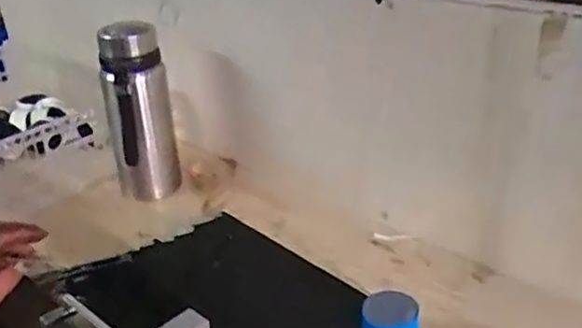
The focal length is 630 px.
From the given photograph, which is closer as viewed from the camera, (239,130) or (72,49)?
(239,130)

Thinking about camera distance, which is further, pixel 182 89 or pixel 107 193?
pixel 182 89

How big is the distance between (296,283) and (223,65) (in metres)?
0.38

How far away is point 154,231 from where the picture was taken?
29.41 inches

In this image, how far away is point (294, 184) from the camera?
94.1 cm

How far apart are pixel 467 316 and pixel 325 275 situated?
146 mm

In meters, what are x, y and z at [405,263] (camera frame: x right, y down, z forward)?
(0.119, 0.104, 0.656)

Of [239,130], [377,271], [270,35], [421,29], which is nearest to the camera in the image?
[421,29]

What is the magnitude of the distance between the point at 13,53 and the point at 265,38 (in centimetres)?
62.5

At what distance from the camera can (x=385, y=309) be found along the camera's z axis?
52.5 cm

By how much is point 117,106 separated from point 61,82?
16.99 inches

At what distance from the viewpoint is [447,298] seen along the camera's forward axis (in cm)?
61.0

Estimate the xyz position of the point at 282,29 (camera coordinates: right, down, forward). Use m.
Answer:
(-0.011, -0.166, 0.776)

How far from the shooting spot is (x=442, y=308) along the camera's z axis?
59.6cm

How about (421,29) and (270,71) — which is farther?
(270,71)

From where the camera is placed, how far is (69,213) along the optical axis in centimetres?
77.8

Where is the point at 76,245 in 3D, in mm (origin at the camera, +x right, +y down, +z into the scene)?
(-246, 93, 719)

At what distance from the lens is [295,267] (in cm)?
66.9

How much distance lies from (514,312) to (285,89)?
1.389 ft

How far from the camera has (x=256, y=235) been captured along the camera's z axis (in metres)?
0.73

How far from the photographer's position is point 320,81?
800 mm

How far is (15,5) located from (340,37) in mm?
765

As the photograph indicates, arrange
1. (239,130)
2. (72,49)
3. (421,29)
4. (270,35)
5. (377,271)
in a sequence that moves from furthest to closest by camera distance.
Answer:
(72,49) → (239,130) → (270,35) → (377,271) → (421,29)
